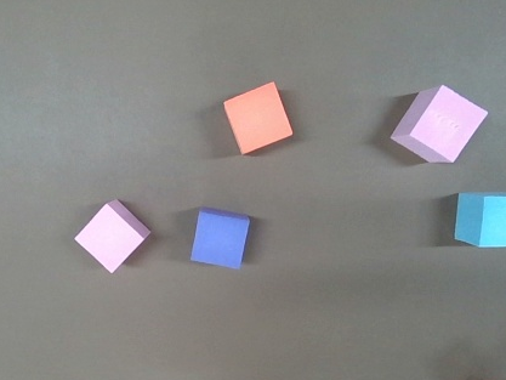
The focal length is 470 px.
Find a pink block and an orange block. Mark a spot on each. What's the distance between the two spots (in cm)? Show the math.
Pink block: pixel (113, 236), depth ≈ 56.3 cm
Orange block: pixel (259, 118), depth ≈ 52.6 cm
Gap across the image ≈ 21.3 cm
Depth gap = 56.3 − 52.6 = 3.7 cm
Straight-line distance = √(gap across the image² + depth gap²) = √(21.3² + 3.7²) = 21.6 cm
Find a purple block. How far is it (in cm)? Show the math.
Location: (220, 238)
Edge pixels: (194, 233), (246, 243)
Apparent size = √((246 − 194)² + (243 − 233)²) = 53 px
True size ≈ 6.3 cm
Distance = focal length × true size / apparent size = 470 × 6.3 / 53 = 55.9 cm
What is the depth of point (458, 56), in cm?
55.9
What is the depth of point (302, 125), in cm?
58.3
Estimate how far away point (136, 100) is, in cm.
58.7
